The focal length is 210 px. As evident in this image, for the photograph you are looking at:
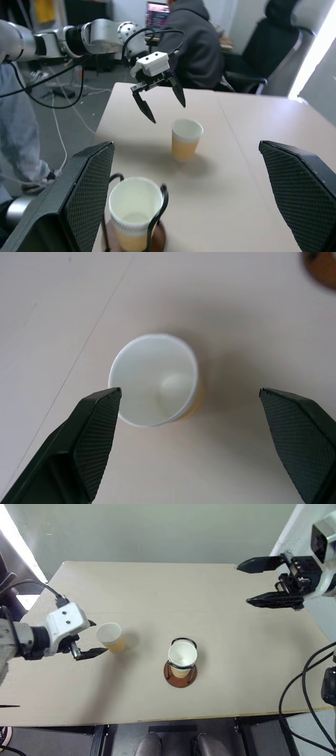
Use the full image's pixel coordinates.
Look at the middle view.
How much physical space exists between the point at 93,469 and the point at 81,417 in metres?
0.018

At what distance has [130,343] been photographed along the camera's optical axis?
0.577 ft

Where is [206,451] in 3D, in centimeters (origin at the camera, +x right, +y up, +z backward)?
(3.9, -7.5, -21.3)

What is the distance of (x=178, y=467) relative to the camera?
221 mm

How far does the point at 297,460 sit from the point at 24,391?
40.4cm

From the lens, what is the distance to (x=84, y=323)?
1.062 ft

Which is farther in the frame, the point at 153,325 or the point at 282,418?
the point at 153,325

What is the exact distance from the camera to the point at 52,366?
0.334 meters

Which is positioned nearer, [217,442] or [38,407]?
[217,442]

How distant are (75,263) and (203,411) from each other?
0.341 metres

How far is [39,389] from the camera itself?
33.7cm

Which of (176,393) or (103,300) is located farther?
(103,300)

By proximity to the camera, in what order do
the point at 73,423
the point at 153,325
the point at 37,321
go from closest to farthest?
the point at 73,423
the point at 153,325
the point at 37,321

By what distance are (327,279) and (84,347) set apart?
1.026 ft

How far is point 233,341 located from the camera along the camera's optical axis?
23.0 cm

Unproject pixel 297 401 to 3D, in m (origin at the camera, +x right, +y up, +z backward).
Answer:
(0.048, -0.008, -0.076)

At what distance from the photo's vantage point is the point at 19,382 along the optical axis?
14.22 inches

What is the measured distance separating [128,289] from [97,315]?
0.204 ft

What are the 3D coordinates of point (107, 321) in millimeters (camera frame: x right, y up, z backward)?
(-91, 85, -308)

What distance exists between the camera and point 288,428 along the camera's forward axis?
0.262 ft

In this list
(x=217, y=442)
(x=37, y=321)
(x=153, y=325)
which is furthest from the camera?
(x=37, y=321)

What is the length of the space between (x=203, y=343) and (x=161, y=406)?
88mm

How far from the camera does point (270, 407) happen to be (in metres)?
0.095
